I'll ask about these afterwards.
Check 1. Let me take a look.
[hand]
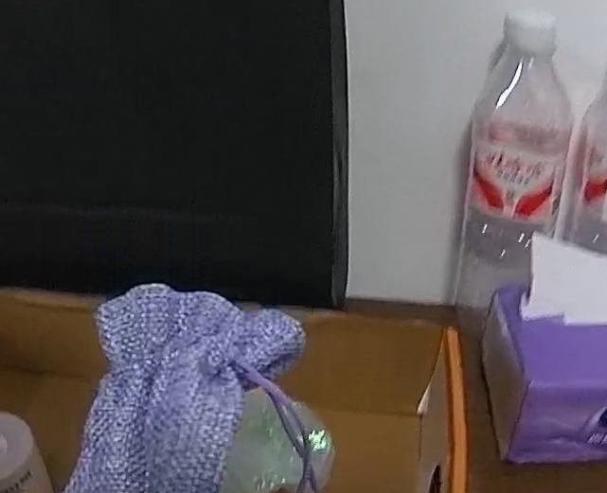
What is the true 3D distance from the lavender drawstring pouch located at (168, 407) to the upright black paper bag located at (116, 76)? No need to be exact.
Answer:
26 cm
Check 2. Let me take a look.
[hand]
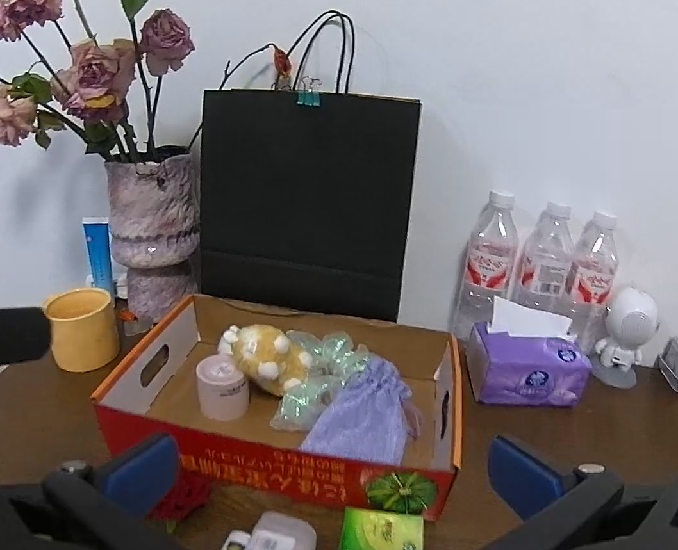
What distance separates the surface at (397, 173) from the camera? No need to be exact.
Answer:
50 cm
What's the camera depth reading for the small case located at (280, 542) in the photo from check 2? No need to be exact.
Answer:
28 cm
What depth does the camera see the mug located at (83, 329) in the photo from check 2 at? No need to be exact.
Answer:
52 cm
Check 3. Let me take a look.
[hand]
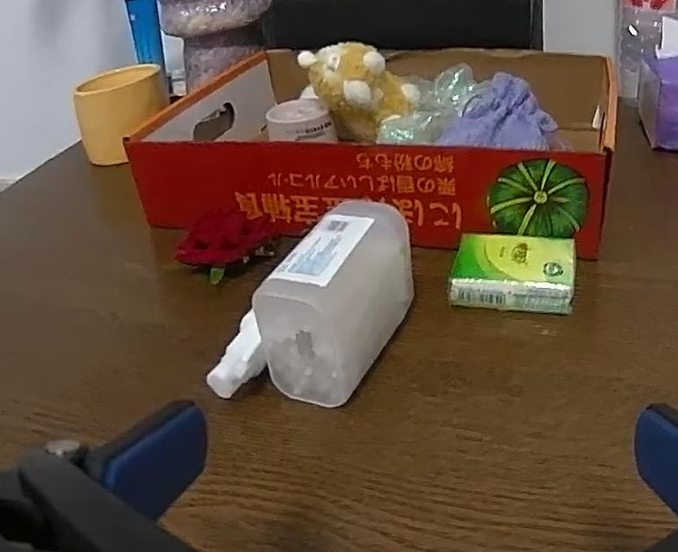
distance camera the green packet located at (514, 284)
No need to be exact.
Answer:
33 cm
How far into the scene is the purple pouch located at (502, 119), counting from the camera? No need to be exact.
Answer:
47 cm
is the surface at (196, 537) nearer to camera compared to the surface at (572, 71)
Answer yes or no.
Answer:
Yes
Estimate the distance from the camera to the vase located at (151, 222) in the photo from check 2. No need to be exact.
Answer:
59 cm
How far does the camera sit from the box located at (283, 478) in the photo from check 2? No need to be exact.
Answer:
37 cm
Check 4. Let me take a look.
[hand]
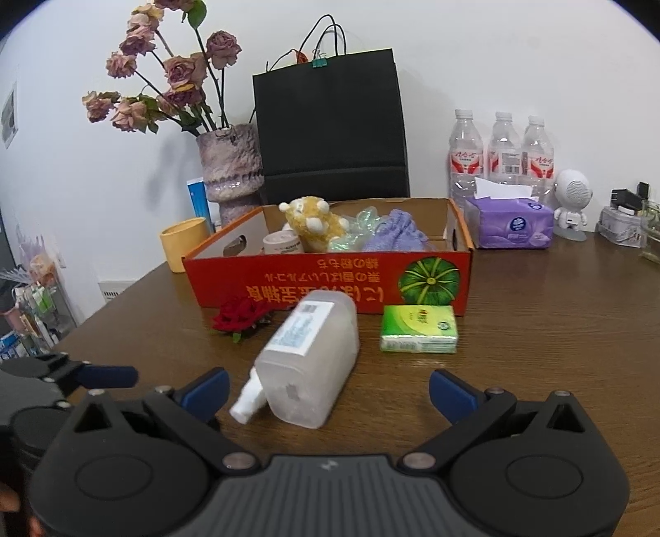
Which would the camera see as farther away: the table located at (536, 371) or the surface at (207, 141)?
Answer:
The surface at (207, 141)
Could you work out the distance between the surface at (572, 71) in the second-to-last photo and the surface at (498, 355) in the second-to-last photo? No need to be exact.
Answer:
32 cm
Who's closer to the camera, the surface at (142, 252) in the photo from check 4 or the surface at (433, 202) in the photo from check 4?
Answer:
The surface at (433, 202) in the photo from check 4
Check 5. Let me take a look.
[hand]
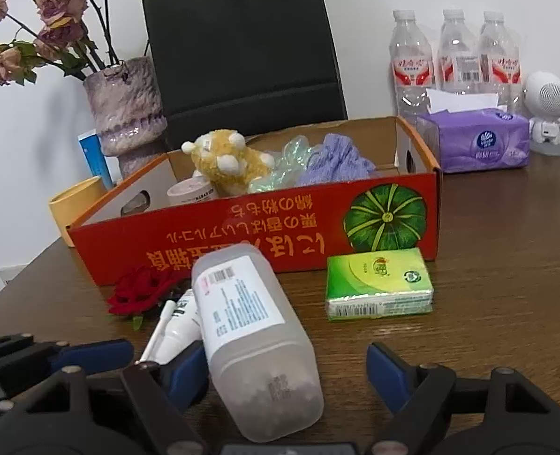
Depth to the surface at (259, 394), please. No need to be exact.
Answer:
11 cm
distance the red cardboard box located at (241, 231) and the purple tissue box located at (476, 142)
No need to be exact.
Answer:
31 cm
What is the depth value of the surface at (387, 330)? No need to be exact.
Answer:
19 cm
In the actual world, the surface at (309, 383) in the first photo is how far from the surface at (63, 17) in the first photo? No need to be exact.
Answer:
25 cm
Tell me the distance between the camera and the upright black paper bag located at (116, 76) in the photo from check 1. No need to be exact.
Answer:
36 cm
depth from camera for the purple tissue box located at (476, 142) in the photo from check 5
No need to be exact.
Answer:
37 cm
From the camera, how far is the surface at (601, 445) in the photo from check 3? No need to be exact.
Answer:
26 cm
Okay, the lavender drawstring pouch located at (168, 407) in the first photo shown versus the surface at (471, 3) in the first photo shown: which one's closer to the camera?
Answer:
The lavender drawstring pouch located at (168, 407) in the first photo shown
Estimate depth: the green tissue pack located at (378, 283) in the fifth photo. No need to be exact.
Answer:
21 cm
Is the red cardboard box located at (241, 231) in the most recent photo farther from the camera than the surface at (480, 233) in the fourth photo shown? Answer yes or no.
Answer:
No
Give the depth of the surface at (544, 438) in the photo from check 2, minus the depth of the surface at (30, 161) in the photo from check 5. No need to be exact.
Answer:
-25 cm
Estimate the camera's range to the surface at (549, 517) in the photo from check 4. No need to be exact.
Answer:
3 cm
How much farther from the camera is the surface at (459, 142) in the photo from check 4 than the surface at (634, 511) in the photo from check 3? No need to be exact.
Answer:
23 cm
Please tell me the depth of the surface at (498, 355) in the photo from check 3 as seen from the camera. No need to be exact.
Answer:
32 cm
